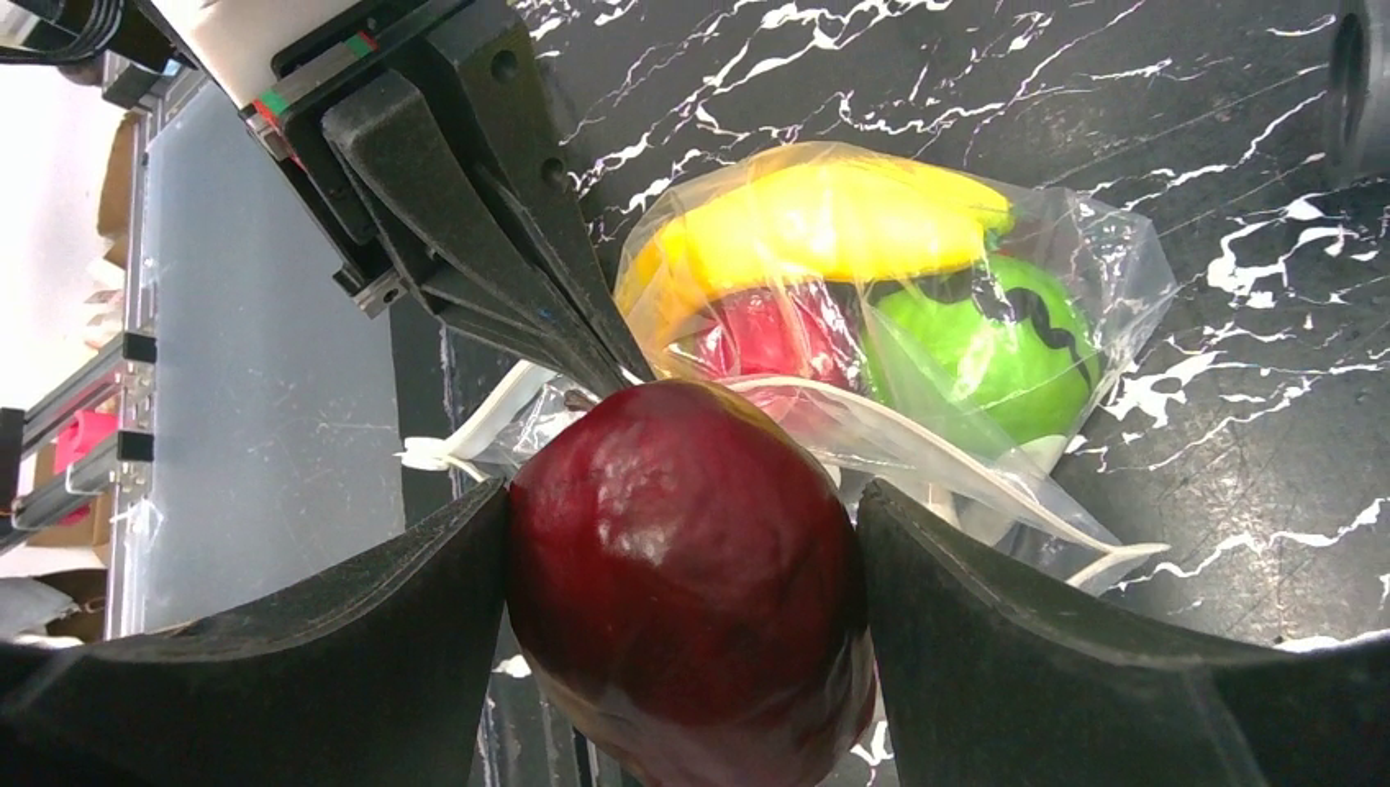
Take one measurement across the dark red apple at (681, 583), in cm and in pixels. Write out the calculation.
Actual size ~ 6.5 cm
Edge pixels: (508, 583), (864, 583)
Size in pixels = 864 - 508 = 356 px
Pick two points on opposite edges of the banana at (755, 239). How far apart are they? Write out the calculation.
Actual size ~ 13.5 cm
Edge pixels: (619, 276), (976, 180)
Size in pixels = sqrt((976 - 619)**2 + (276 - 180)**2) = 370 px
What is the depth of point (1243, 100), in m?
0.263
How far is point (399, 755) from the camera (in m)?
0.089
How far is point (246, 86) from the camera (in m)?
0.155
